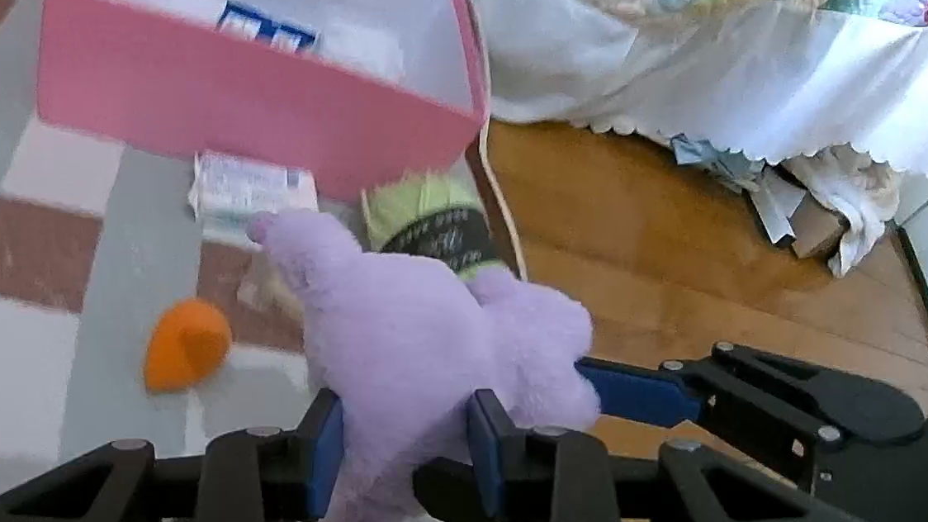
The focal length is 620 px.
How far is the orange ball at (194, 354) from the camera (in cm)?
30.6
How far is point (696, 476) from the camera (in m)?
0.083
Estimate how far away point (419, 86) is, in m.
0.506
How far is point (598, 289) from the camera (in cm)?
53.3
